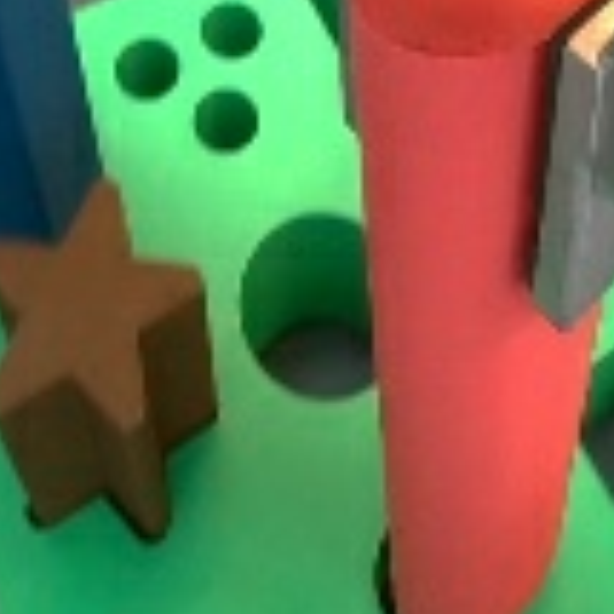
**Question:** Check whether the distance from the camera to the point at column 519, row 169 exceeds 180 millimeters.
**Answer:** No.

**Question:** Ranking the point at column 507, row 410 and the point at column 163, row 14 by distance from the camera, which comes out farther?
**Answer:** point at column 163, row 14

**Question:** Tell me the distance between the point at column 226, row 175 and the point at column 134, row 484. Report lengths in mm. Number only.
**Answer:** 100

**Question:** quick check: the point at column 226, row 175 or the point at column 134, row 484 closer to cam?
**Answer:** point at column 134, row 484

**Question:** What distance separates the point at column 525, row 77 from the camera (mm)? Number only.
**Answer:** 115

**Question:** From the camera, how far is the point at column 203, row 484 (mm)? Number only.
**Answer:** 259

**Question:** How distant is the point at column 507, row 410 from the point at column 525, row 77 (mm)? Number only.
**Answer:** 59

